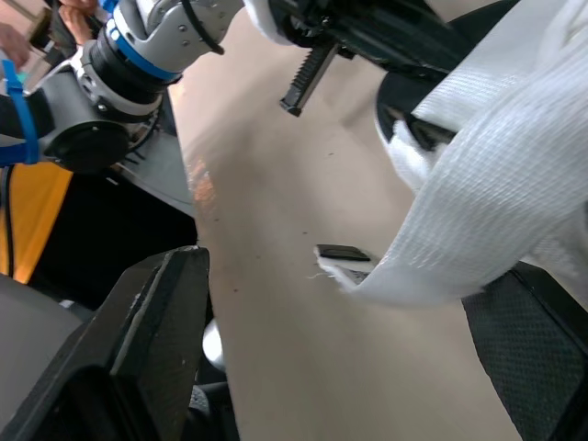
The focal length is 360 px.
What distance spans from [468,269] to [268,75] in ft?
0.89

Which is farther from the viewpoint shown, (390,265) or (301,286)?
(301,286)

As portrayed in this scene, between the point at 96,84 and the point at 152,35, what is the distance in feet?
0.21

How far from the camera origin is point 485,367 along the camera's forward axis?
0.261 ft

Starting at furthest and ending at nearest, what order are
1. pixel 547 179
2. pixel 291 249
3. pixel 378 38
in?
1. pixel 291 249
2. pixel 378 38
3. pixel 547 179

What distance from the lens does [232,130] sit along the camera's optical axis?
299mm

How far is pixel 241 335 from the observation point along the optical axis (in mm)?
181

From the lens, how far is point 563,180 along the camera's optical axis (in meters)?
0.06

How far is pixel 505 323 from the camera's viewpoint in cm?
7.3

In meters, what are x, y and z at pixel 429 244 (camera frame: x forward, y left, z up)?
(0.072, -0.027, -0.005)

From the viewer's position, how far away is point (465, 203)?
0.227 feet

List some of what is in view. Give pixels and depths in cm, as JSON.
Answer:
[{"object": "loose white strap", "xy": [479, 193], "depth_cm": 6.8}]

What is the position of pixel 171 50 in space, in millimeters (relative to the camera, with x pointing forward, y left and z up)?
(238, 83, 116)

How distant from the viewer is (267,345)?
0.548ft

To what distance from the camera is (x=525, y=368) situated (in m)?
0.07

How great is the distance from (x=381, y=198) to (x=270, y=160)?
0.331 ft

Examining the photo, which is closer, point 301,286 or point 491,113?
point 491,113

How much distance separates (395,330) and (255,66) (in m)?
0.28
